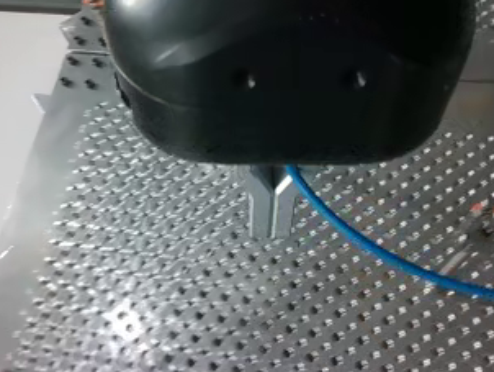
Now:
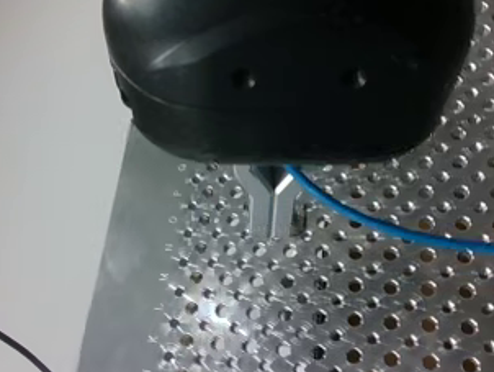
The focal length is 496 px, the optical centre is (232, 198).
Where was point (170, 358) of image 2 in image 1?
out of view
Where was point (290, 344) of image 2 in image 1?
out of view
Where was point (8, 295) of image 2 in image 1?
out of view
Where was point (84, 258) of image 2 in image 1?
out of view
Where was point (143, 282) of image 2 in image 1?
out of view
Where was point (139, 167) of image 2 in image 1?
out of view
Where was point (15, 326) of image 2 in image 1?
out of view
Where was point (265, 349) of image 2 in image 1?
out of view
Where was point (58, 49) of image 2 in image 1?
out of view
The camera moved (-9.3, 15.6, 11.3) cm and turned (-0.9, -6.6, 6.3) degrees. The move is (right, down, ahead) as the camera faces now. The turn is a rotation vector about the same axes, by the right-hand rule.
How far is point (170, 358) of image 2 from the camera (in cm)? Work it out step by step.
Match in image 1: out of view, so can't triangulate
Depth by eye ≈ 30.9 cm
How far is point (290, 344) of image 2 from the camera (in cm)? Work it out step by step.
Match in image 1: out of view, so can't triangulate
Depth by eye ≈ 29.3 cm
